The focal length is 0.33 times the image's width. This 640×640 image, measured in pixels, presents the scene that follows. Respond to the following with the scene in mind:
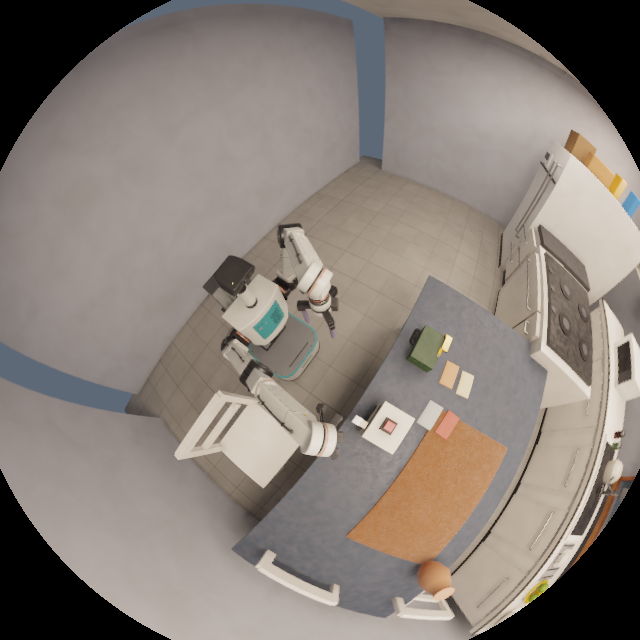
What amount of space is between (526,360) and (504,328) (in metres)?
0.290

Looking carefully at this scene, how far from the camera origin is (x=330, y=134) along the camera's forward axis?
2361 mm

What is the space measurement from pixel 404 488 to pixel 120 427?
215.5 cm

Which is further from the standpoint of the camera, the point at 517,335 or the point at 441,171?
the point at 441,171

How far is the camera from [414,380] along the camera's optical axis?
1.014 m

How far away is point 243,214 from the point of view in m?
2.155

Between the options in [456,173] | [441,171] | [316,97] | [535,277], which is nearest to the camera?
[535,277]

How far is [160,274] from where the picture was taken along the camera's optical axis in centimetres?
164.5

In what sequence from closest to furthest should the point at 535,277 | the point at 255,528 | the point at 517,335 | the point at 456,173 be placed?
the point at 255,528 < the point at 517,335 < the point at 535,277 < the point at 456,173

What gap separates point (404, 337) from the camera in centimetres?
111.7

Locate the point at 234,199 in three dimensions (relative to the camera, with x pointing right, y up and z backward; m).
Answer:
(-0.929, 1.310, -1.926)

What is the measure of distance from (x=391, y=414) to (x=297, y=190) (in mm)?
2971

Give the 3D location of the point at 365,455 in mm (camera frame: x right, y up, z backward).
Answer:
(225, -670, -887)

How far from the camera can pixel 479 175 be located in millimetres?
2072

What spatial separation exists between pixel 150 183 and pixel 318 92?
2383 millimetres

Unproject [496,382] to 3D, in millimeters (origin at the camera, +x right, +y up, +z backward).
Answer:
(1056, -374, -925)

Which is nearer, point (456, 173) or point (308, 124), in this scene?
point (308, 124)

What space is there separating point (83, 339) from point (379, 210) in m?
3.823

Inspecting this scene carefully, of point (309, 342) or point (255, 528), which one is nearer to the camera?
point (255, 528)

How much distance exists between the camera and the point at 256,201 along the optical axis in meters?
2.194

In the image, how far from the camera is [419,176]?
9.279 ft

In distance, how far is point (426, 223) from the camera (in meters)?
2.489

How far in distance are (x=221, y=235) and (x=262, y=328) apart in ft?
5.231
